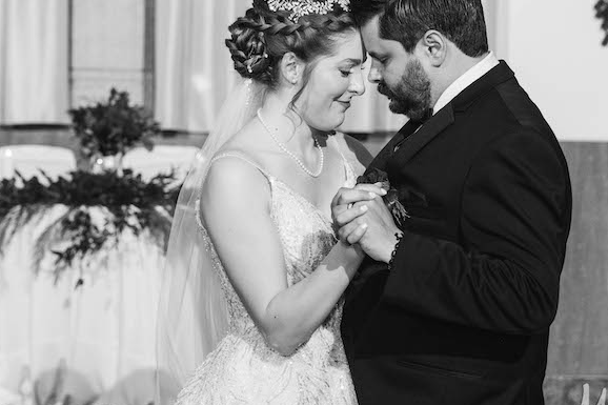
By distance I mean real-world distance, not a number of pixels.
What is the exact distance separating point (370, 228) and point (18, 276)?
3.02 meters

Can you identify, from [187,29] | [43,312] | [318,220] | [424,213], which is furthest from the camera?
[187,29]

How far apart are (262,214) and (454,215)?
44 centimetres

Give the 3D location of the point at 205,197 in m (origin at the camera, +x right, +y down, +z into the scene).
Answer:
(-0.20, -0.01, 2.18)

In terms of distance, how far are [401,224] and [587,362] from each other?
4.07 meters

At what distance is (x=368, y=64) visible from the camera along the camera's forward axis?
600 centimetres

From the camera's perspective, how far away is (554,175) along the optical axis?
5.95ft

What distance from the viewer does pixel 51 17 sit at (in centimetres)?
621

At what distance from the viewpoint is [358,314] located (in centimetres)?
208

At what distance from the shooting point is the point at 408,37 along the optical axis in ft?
6.47

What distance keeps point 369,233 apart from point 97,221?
2860 mm

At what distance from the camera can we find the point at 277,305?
2071 mm

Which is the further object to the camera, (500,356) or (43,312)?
(43,312)

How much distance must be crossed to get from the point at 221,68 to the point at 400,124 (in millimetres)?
1052

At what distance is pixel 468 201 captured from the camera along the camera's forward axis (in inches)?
71.6

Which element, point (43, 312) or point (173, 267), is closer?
point (173, 267)

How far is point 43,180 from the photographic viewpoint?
542 centimetres

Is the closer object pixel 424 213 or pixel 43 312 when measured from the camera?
pixel 424 213

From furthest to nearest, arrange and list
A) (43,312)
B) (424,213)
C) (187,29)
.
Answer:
(187,29) > (43,312) > (424,213)

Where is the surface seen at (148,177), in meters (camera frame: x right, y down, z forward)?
(-0.78, -0.13, 5.50)

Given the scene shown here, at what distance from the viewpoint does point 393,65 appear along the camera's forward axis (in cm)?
201

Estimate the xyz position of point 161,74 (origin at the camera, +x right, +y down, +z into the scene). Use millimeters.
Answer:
(-805, -724, 6155)

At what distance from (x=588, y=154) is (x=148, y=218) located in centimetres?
247
